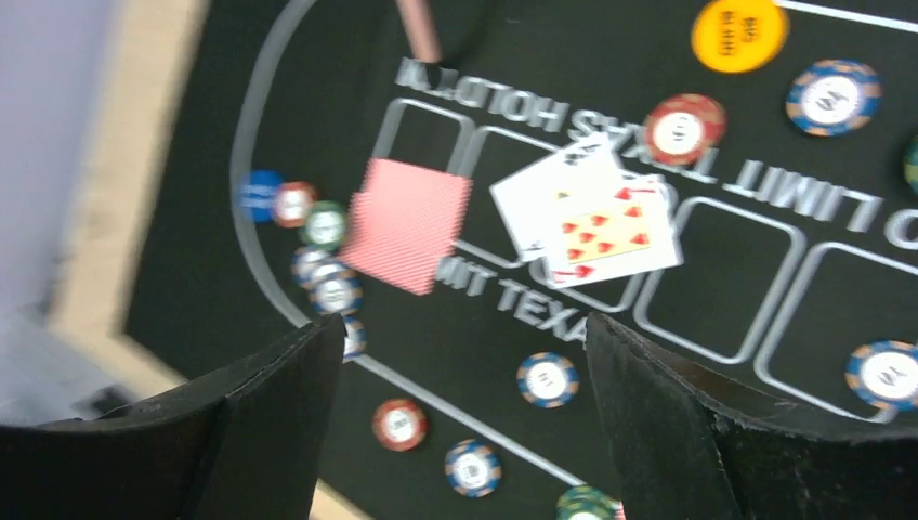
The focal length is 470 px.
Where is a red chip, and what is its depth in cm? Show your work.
Location: (400, 421)
Endpoints: (399, 399), (399, 451)
Size in pixels = 451 - 399 = 52 px
True size ≈ 4.2 cm
Depth = focal length · true size / size in pixels = 470 · 4.2 / 52 = 38.0 cm
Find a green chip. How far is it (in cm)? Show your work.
Location: (323, 232)
Endpoints: (316, 247), (337, 205)
Size in pixels = √((337 - 316)² + (247 - 205)²) = 47 px
True size ≈ 4.0 cm
Depth = focal length · true size / size in pixels = 470 · 4.0 / 47 = 40.0 cm
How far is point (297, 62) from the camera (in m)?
0.418
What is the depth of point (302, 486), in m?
0.111
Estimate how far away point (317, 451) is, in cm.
12.1
